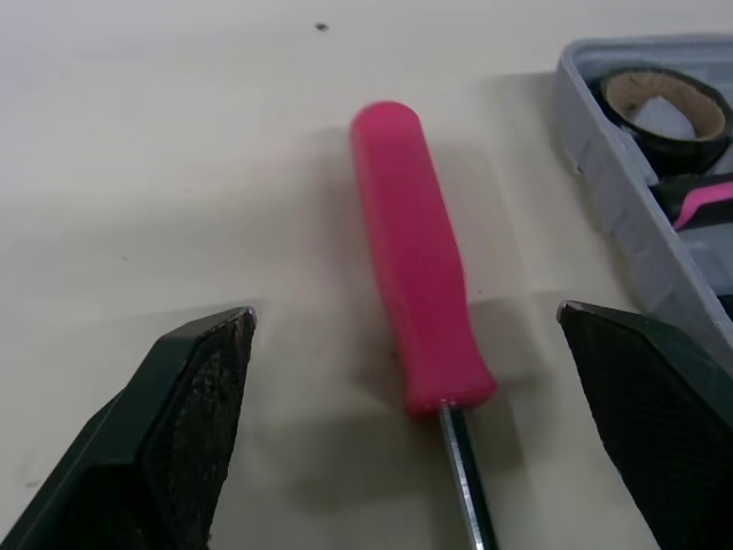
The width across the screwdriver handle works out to 0.020 m.
